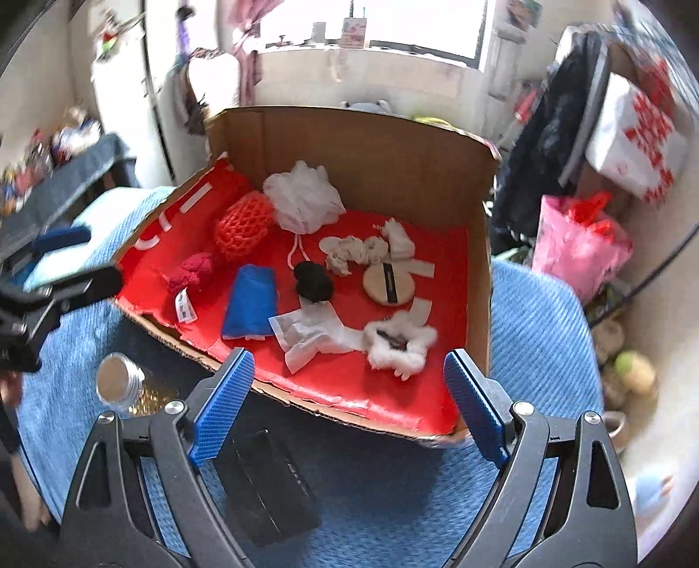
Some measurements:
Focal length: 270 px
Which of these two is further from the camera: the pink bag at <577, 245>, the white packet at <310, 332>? pink bag
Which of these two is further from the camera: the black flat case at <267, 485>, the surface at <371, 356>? surface at <371, 356>
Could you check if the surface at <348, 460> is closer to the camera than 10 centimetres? no
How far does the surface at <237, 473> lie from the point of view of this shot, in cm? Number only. 11.2
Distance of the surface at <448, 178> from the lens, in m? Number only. 0.281
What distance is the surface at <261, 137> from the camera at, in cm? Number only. 31.1
